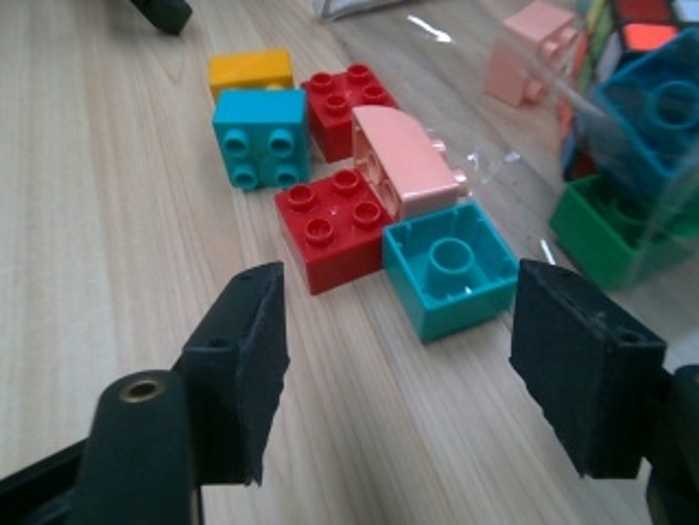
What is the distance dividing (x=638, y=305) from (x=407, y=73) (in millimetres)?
148

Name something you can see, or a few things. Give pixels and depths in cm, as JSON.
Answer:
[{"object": "red brick", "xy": [330, 226], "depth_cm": 14.7}, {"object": "pink sloped brick", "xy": [403, 165], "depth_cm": 14.9}, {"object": "upturned teal brick", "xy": [446, 267], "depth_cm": 14.5}, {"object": "yellow brick", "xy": [252, 73], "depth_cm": 18.0}, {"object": "blue brick", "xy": [671, 103], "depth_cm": 12.5}, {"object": "green brick", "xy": [638, 224], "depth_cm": 14.0}]

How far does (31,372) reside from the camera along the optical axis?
0.479 ft

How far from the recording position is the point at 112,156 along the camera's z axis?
0.202m

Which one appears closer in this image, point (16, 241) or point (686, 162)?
point (686, 162)

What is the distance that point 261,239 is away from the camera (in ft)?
0.568

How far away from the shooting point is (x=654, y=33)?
0.143m

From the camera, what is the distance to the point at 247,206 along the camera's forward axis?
7.20 inches

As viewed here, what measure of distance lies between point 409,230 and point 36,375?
121 millimetres

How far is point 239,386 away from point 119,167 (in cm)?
16.3

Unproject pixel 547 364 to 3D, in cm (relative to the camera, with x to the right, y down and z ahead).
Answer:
(3.5, 1.8, 8.2)

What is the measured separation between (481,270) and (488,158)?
6.9 cm

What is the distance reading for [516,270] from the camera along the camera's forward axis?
0.132 meters

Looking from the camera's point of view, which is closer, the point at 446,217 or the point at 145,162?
the point at 446,217

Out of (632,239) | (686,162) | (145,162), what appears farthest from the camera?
(145,162)

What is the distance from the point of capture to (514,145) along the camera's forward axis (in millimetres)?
199

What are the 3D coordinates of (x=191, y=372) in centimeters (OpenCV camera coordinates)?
(-2.3, 1.6, 6.8)

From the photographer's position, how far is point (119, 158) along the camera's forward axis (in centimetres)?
20.1
